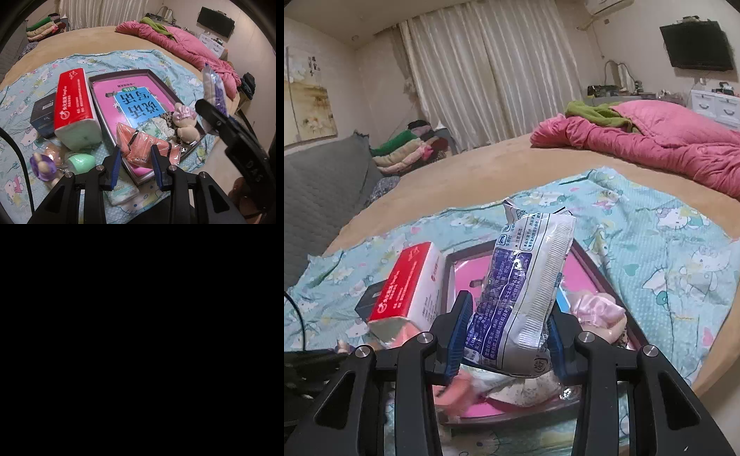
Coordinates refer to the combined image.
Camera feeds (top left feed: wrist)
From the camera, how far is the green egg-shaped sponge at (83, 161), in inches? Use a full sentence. From the lens, the green egg-shaped sponge at (83, 161) is about 6.2 inches away.
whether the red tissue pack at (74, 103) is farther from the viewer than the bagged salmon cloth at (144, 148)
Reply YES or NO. YES
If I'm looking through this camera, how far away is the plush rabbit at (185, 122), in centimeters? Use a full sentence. Along the camera's viewing axis, the plush rabbit at (185, 122) is 22.0 centimeters out.
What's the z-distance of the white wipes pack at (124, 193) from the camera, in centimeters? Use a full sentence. Measured from the camera, the white wipes pack at (124, 193) is 14.0 centimeters away.
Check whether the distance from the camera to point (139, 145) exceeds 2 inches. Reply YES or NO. YES
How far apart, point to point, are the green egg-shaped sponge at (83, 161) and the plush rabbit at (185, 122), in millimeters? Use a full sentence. In the real scene, the green egg-shaped sponge at (83, 161) and the plush rabbit at (185, 122) are separated by 222 millimeters, point to point.
